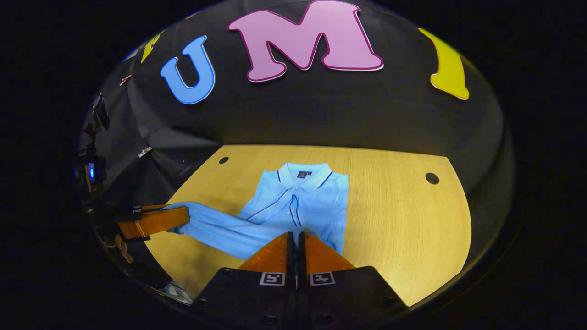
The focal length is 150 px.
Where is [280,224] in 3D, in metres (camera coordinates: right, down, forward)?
(-0.033, 0.156, 0.339)

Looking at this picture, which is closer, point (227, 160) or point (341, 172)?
point (341, 172)

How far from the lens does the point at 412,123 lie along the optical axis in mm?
320

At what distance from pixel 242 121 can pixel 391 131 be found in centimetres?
54.1

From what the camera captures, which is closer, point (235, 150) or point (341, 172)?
point (341, 172)

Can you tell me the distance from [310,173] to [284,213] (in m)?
0.172

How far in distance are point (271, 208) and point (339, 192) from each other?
192 millimetres

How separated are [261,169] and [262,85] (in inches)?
12.94

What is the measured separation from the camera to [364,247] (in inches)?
9.41

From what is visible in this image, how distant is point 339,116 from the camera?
1.324 ft

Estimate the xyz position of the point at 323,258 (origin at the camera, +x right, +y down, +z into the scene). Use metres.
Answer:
(0.022, 0.075, 0.088)

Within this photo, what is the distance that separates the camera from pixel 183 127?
23.31 inches

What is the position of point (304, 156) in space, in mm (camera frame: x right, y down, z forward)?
(39, -54, 547)

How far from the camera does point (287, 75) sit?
31.1 centimetres

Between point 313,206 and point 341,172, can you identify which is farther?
point 341,172

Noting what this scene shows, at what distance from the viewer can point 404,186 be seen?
0.338 meters

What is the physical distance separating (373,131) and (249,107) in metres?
0.419

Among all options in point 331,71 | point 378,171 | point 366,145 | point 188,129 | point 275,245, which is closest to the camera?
point 275,245

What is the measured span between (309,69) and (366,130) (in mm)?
274

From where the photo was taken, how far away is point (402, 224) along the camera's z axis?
248 millimetres

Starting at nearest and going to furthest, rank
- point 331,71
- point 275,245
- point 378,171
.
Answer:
point 275,245 → point 331,71 → point 378,171

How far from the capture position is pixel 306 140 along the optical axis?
557 mm

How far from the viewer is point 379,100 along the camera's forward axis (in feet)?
1.001
